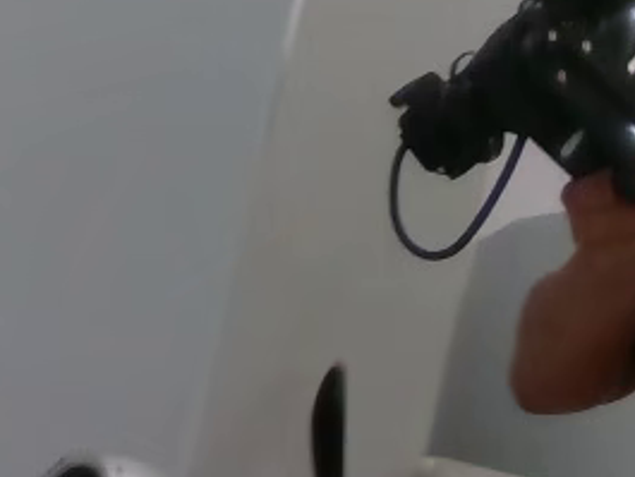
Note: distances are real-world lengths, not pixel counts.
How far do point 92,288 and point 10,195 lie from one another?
64mm

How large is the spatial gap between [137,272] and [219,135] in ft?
0.272

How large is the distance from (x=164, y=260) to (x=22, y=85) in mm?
118

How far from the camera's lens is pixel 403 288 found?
1.873m

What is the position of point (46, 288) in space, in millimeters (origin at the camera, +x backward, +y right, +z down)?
(-731, -137, 25)

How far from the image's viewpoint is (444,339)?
6.188 feet

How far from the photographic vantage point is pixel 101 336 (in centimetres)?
73.0

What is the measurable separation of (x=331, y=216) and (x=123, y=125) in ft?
3.620

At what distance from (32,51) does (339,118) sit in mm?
1112

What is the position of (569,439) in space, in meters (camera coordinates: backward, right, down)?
(-2.189, 0.364, 0.295)

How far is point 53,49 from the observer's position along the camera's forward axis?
2.470 ft

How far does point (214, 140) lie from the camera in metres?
0.753

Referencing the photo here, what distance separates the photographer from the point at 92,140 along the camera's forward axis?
2.449 feet

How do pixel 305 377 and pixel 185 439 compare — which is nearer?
pixel 185 439

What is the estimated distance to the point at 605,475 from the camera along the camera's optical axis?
2176 millimetres

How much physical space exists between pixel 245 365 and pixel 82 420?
109.0 cm

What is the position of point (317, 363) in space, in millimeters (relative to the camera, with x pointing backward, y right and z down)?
(-1836, 0, 156)

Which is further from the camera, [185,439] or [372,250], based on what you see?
[372,250]

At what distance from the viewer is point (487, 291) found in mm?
2246

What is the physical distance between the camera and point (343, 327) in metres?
1.848
